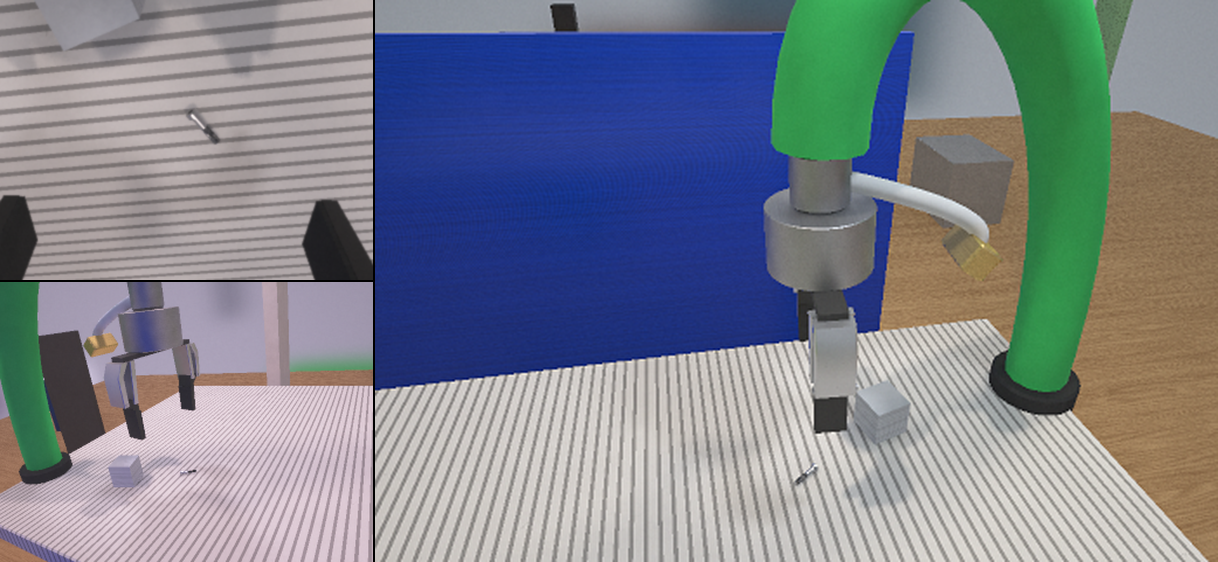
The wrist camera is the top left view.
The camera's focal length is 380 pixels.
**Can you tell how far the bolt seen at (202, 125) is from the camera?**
22.4 centimeters

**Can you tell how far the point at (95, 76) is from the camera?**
21.3 centimeters

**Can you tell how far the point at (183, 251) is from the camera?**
28.9 centimeters

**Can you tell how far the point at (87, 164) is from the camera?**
24.4 centimeters

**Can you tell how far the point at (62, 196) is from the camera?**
25.8 centimeters

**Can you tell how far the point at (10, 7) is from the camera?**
19.3 centimeters

